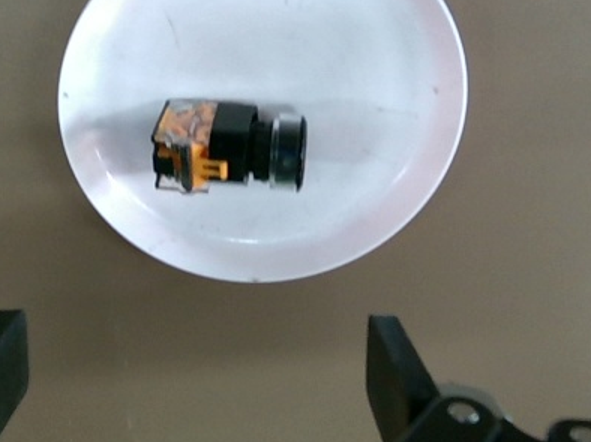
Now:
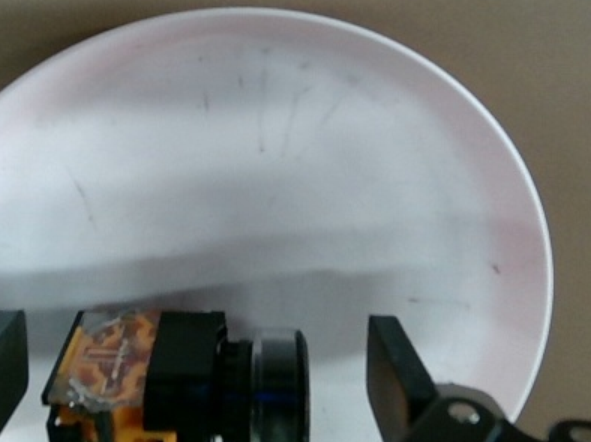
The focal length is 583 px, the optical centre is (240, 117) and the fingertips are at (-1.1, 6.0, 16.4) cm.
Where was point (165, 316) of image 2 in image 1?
[220, 104]
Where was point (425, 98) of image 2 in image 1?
out of view
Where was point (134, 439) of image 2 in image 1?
[202, 165]
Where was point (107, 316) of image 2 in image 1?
[184, 103]
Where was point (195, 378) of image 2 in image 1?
[239, 133]
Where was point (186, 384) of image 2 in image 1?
[234, 136]
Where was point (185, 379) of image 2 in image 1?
[233, 134]
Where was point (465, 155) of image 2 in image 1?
[418, 13]
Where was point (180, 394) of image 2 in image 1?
[230, 141]
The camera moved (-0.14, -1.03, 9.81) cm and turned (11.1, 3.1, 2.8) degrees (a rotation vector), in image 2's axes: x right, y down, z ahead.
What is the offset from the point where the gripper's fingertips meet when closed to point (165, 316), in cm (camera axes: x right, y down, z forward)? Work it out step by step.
In image 1: (220, 104)
Lens distortion: small
Without the rotation = (220, 104) rotated by (-11.1, -3.1, -2.8) degrees = (190, 220)
Disparity in y = 220 - 316 = -96 px
Pixels from centre = 220 - 117 = 103 px
Depth = (focal length * move down - pixels from centre * move ahead) / disparity = (583 * (-1.03) - 103 * 9.81) / (-96) = (-600.49 - 1010.43) / (-96) = -1610.92 / (-96) = 16.8 cm
Right of the camera = (x - centre x) * depth / focal length = (165 - 240) * 16.8 / 583 = -2.2 cm
Down from the camera = (y - centre y) * depth / focal length = (316 - 117) * 16.8 / 583 = 5.7 cm
From the fingertips = (right, down, depth) - fingertips = (-2.2, 5.7, 16.8) - (-1.1, 6.0, 16.4) = (-1.1, -0.3, 0.4) cm
Would closing now pinch that exact spot? yes
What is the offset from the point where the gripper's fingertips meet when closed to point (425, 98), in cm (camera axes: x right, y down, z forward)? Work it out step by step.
In image 1: out of view, so can't triangulate
Depth: about 15.7 cm
Right of the camera = (x - centre x) * depth / focal length = (425 - 240) * 15.7 / 583 = 5.0 cm
Down from the camera = (y - centre y) * depth / focal length = (98 - 117) * 15.7 / 583 = -0.5 cm
From the fingertips = (right, down, depth) - fingertips = (5.0, -0.5, 15.7) - (-1.1, 6.0, 16.4) = (6.1, -6.5, -0.7) cm
Would closing now pinch that exact spot? no
